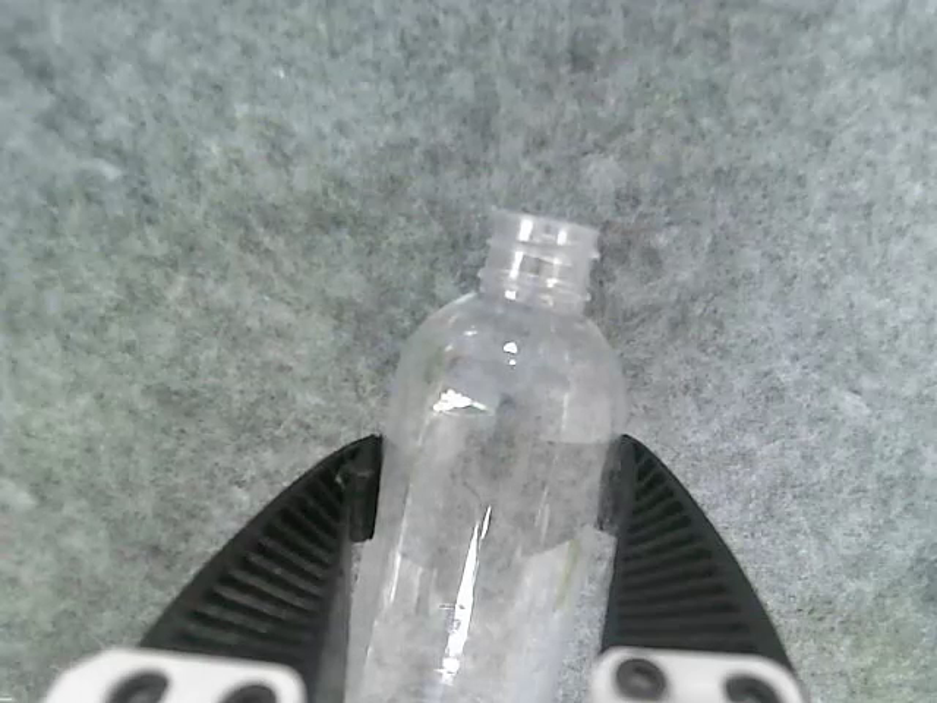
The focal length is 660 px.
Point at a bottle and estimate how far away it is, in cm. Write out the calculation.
Position in the image: (479, 560)
Edge pixels: (385, 448), (599, 488)
Apparent span = √((599 - 385)² + (488 - 448)²) = 218 px
True span ≈ 4.6 cm
Depth = focal length × true span / apparent span = 660 × 4.6 / 218 = 13.9 cm
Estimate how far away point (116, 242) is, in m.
0.125
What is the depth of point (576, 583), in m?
0.144
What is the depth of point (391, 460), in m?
0.133
